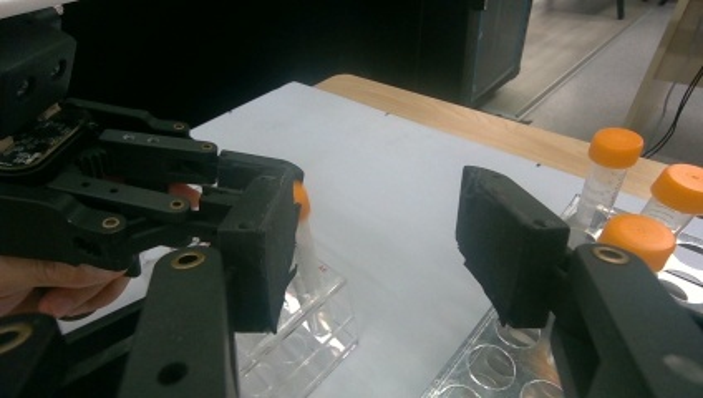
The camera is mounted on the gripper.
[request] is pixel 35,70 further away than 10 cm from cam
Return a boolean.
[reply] true
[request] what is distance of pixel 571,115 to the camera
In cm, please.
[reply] approximately 174.2 cm
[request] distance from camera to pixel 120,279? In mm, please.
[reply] approximately 186 mm
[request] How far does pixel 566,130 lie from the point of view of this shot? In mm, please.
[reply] approximately 1648 mm
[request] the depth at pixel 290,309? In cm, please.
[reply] approximately 18.8 cm
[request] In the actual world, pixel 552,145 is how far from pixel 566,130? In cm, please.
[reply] approximately 145.5 cm
